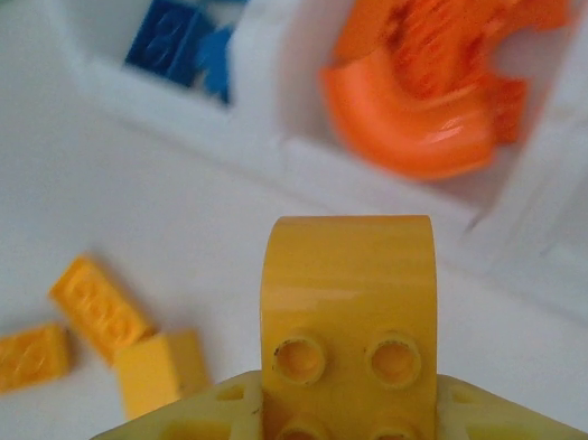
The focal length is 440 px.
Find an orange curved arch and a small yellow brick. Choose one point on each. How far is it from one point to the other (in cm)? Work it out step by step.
Orange curved arch: pixel (435, 139), depth ~ 19.0 cm
Small yellow brick: pixel (161, 370), depth ~ 21.8 cm
Gap across the image ~ 16.9 cm
Depth gap = 21.8 - 19.0 = 2.8 cm
Distance = sqrt(gap across the image**2 + depth gap**2) = sqrt(16.9**2 + 2.8**2) = 17.1 cm
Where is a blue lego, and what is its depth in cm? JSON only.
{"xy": [174, 27], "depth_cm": 24.7}
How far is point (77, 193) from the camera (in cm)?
27.5
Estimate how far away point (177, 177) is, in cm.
26.2
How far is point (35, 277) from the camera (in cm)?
27.4
